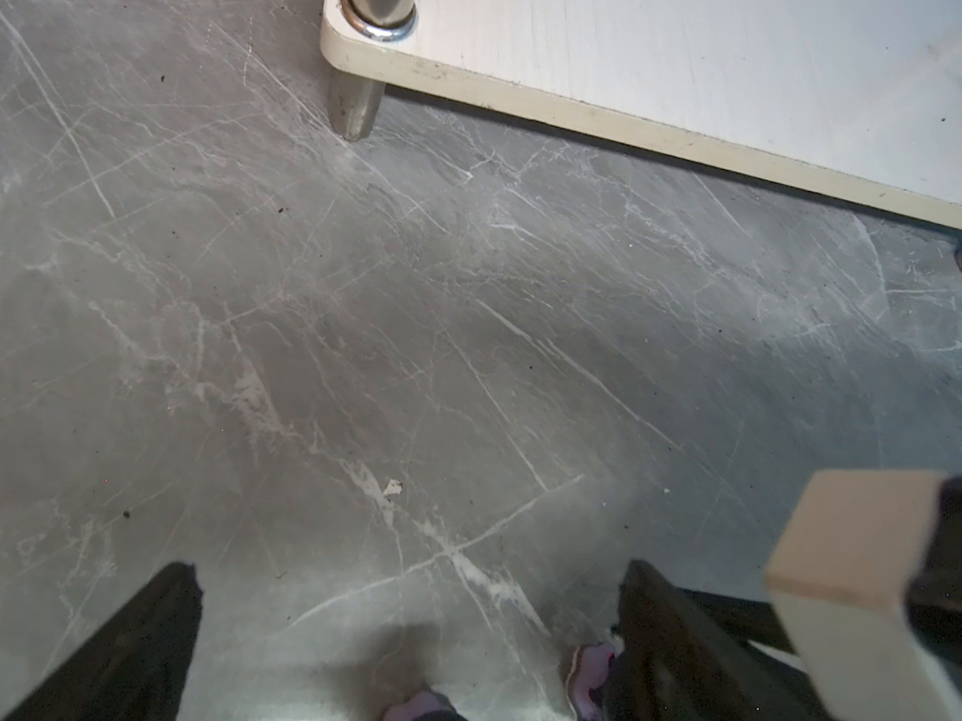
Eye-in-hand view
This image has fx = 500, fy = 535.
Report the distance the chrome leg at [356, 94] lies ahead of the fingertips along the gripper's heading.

0.180m.

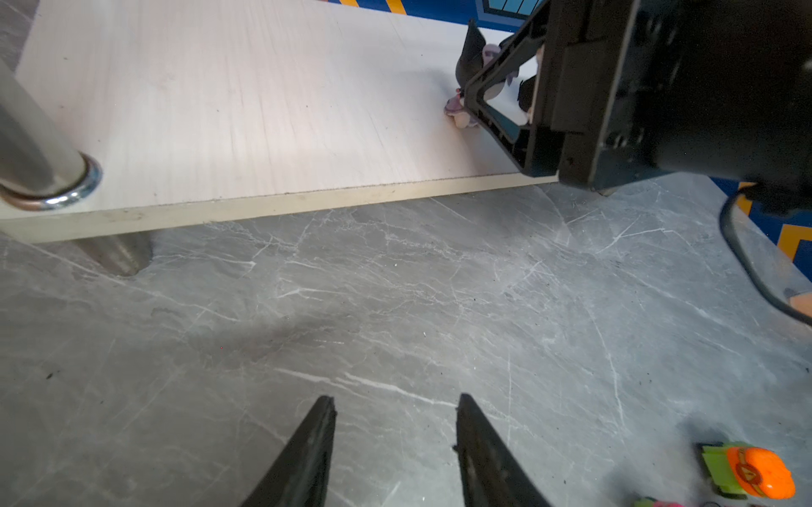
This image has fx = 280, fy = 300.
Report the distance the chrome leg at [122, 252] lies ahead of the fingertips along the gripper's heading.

0.074m.

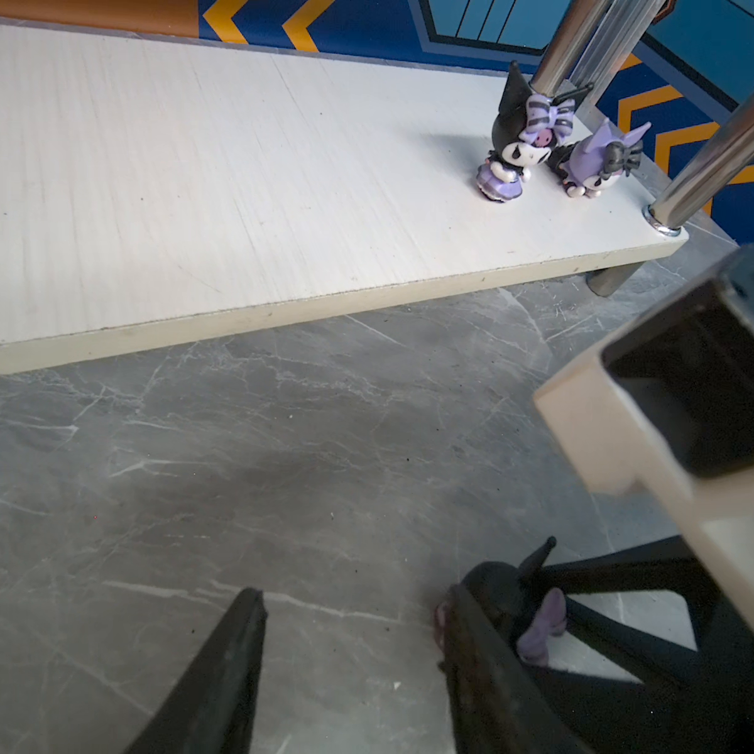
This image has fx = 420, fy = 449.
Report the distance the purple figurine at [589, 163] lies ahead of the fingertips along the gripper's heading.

0.241m.

